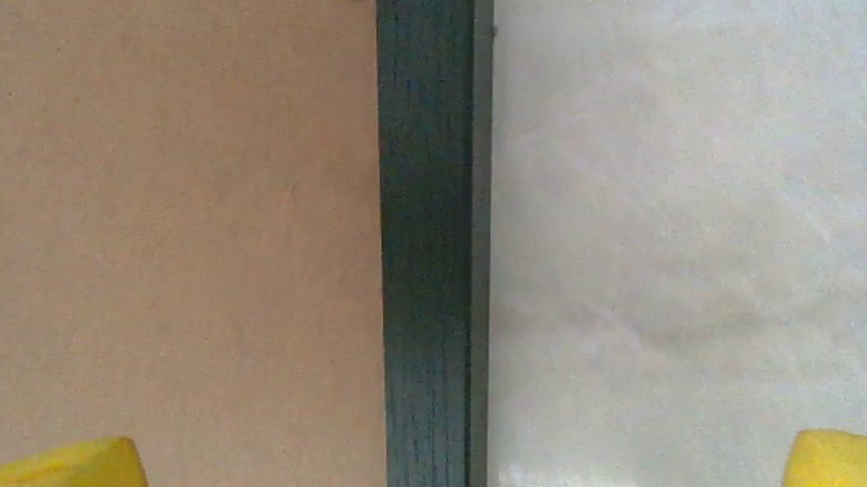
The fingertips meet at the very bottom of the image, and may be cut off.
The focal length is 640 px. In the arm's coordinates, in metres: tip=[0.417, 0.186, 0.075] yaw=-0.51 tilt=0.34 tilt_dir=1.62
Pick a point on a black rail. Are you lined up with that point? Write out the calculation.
Black rail: pixel (426, 243)
Spot straight below the gripper: (505, 331)
Error right in the picture ~ -0.015 m
Error up in the picture ~ 0.025 m
Picture right, in the arm's axes = (cos(yaw), sin(yaw)) = (cos(-0.51), sin(-0.51)) = (0.873, -0.488)
Picture up, in the arm's axes = (-sin(yaw), cos(yaw)) = (0.488, 0.873)
Move = error right * picture right + error up * picture up = -0.015 * (0.873, -0.488) + 0.025 * (0.488, 0.873) = (-0.001, 0.029) m
Target = tip + move = (0.417, 0.186) + (-0.001, 0.029) = (0.416, 0.215) m
Distance to move = sqrt((-0.001)**2 + 0.029**2) = 0.029 m
Lined up (within 0.02 m)? 0.029 >= 0.02, so no
